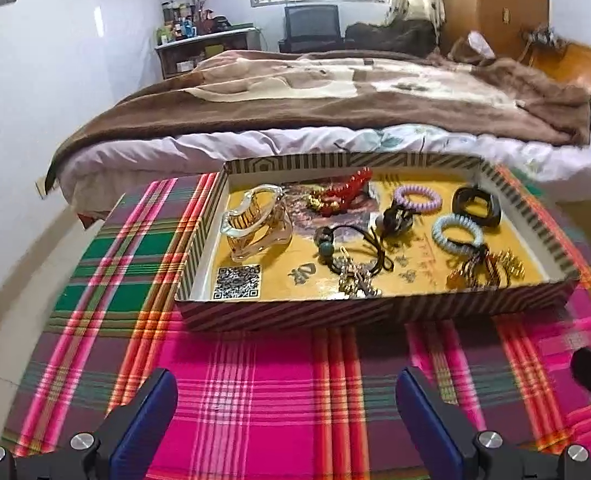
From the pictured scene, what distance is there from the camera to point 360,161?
1.305ft

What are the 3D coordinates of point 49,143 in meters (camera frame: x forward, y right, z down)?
(1.218, -1.129, -0.489)

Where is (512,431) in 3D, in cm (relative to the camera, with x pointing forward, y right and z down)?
(15.3, 13.8, 11.4)

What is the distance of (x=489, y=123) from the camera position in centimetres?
79.4

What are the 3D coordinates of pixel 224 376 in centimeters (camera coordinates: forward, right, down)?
(20.7, -4.7, 9.0)

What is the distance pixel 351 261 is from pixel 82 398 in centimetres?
24.2

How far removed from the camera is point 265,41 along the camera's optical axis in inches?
97.35

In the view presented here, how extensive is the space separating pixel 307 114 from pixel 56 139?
1274mm

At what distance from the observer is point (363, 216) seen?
1.098 ft

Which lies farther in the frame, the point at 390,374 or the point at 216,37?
the point at 216,37

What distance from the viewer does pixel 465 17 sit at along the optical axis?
1.700m

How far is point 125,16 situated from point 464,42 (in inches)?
84.34

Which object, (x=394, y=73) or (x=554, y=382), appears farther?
(x=394, y=73)

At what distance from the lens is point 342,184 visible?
39.5 centimetres

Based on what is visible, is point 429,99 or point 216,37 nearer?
point 429,99

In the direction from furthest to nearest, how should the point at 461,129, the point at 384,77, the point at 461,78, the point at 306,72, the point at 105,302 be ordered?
the point at 461,78 > the point at 384,77 > the point at 306,72 > the point at 461,129 > the point at 105,302

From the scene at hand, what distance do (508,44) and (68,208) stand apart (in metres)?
2.680

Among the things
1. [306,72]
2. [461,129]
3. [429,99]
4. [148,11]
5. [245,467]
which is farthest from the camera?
[148,11]

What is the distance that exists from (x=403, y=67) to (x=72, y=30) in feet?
5.703

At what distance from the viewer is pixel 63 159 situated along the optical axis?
706 millimetres

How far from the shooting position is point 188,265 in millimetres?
251

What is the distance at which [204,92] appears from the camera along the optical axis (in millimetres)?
894

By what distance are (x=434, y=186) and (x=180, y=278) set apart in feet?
1.007
